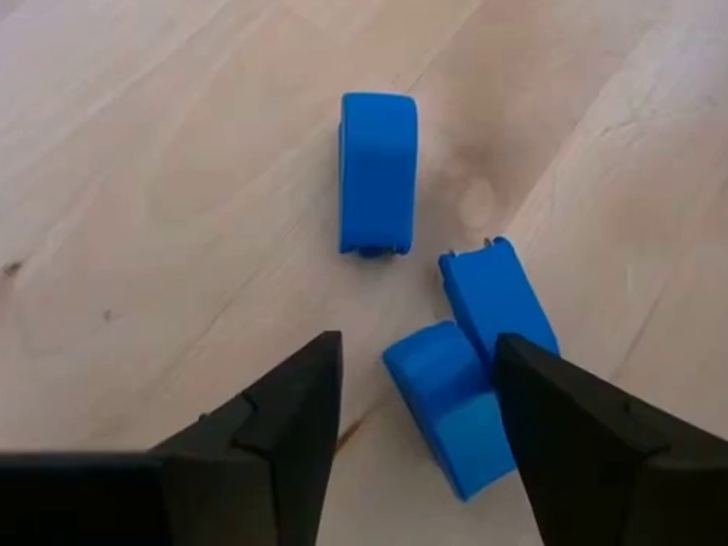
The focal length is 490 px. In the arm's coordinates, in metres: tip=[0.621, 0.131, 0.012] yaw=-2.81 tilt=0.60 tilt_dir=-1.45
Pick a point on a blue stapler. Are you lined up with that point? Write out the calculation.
Blue stapler: pixel (464, 357)
Going straight down, the gripper lands at: (427, 357)
Gap right in the image ≈ 0.009 m
Gap up in the image ≈ 0.000 m
Image right, in the arm's axes = (cos(yaw), sin(yaw)) = (cos(-2.81), sin(-2.81)) = (-0.946, -0.326)
Image up, in the arm's axes = (-sin(yaw), cos(yaw)) = (0.326, -0.946)
Move = gap right · image right + gap up · image up = 0.009 · (-0.946, -0.326) + 0.000 · (0.326, -0.946) = (-0.009, -0.003) m
Target = tip + move = (0.621, 0.131) + (-0.009, -0.003) = (0.612, 0.128) m
Length of the move = √((-0.009)² + (-0.003)²) = 0.009 m
Lined up (within 0.02 m)? 0.009 < 0.02, so yes
